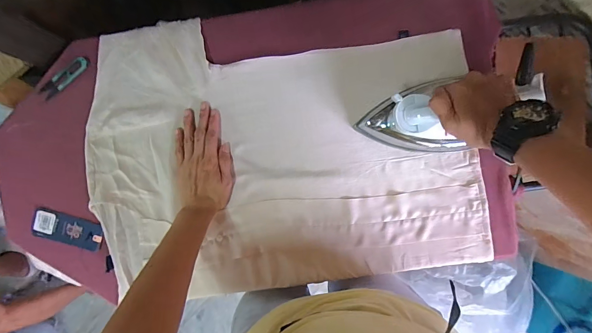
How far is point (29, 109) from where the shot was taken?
0.53 m

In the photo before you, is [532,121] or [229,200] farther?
[229,200]

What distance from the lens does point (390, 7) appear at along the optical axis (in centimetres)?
52.9

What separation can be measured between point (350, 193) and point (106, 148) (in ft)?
1.35

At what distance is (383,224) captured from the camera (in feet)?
1.71

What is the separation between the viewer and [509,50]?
52.7 centimetres

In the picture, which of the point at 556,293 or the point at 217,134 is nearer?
the point at 217,134

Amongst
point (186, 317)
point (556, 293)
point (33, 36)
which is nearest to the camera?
point (33, 36)

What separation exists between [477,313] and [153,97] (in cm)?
96.6

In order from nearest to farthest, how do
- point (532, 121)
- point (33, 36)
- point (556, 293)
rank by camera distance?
point (532, 121) < point (33, 36) < point (556, 293)

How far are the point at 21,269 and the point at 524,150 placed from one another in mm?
1668

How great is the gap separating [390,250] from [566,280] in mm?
854

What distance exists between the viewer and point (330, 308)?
40.5 centimetres

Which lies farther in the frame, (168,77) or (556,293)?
(556,293)

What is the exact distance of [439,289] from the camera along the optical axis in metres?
0.91

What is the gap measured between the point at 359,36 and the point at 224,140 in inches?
11.28

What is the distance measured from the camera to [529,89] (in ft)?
1.39

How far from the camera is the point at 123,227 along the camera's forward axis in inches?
20.99

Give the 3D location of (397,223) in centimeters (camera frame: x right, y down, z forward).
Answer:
(16.7, 9.4, 52.0)

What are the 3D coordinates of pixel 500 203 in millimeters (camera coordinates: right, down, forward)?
(333, 60, 512)

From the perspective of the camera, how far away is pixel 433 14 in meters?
0.52

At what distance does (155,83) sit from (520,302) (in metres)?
1.07

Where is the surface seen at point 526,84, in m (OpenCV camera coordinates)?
(0.315, -0.112, 0.431)
